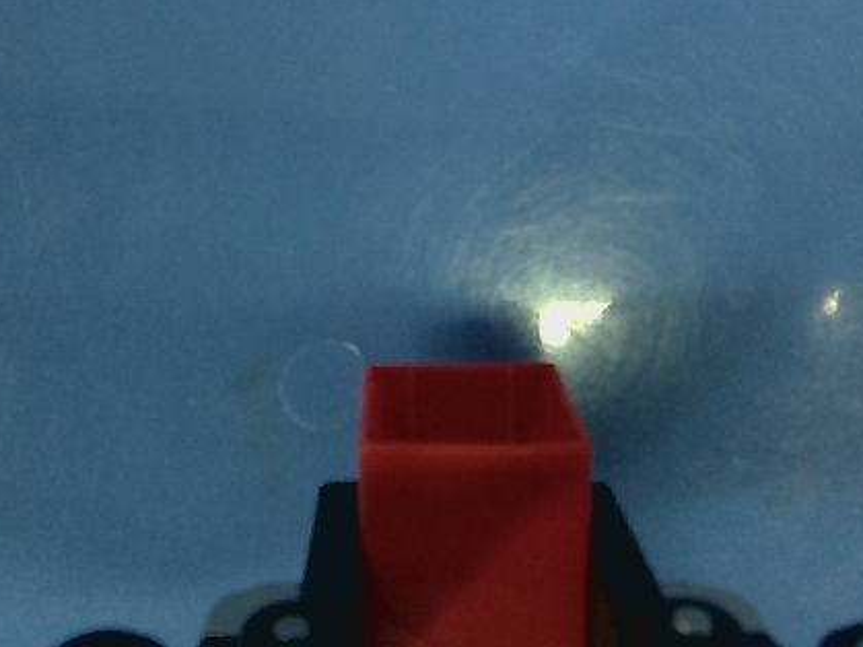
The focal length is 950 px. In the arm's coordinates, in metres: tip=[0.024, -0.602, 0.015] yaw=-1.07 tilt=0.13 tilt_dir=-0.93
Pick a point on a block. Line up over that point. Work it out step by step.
Block: pixel (472, 507)
Where the gripper would land: (474, 533)
Offset right in the picture ~ -0.005 m
Offset up in the picture ~ 0.015 m
Picture right, in the arm's axes = (cos(yaw), sin(yaw)) = (cos(-1.07), sin(-1.07)) = (0.480, -0.877)
Picture up, in the arm's axes = (-sin(yaw), cos(yaw)) = (0.877, 0.480)
Move = offset right * picture right + offset up * picture up = -0.005 * (0.480, -0.877) + 0.015 * (0.877, 0.480) = (0.011, 0.012) m
Target = tip + move = (0.024, -0.602) + (0.011, 0.012) = (0.035, -0.590) m
Distance to move = sqrt(0.011**2 + 0.012**2) = 0.016 m
Already lined up (within 0.02 m)? 0.016 < 0.02, so yes
